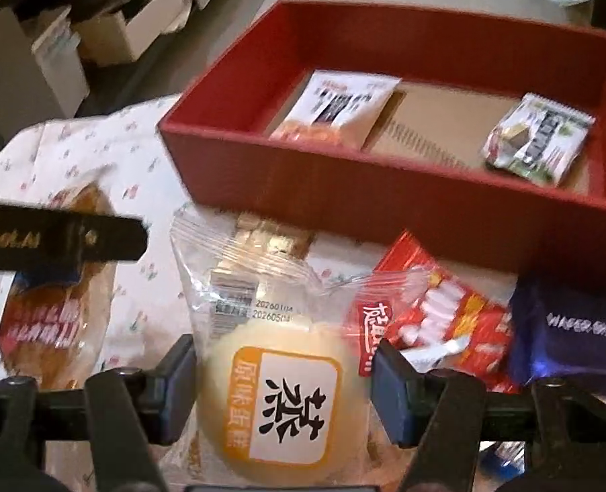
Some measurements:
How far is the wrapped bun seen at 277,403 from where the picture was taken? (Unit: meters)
0.126 m

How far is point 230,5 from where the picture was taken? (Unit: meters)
1.312 m

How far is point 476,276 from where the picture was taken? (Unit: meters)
0.275 m

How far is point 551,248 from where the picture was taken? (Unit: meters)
0.240 m

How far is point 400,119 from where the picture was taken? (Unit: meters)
0.371 m

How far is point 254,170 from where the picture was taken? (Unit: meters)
0.293 m

